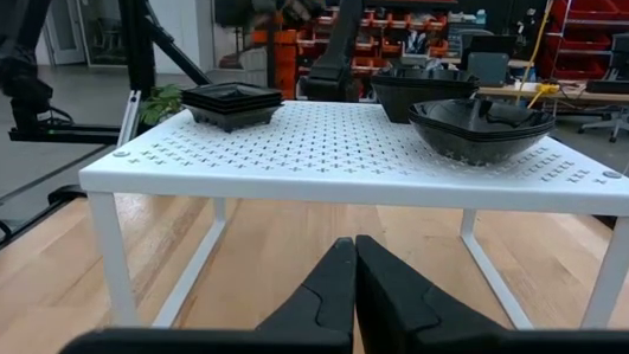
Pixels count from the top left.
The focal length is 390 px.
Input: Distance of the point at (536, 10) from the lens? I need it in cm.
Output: 277.9
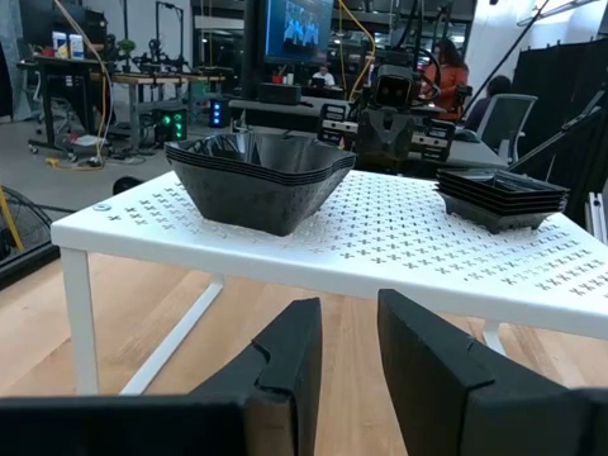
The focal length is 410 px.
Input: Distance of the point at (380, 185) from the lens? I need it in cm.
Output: 38.2
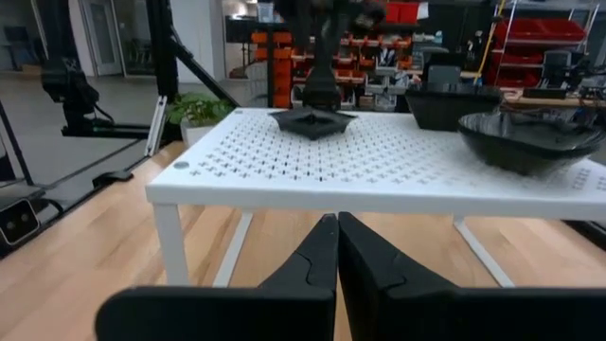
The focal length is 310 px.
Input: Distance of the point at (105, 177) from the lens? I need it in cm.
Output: 52.9
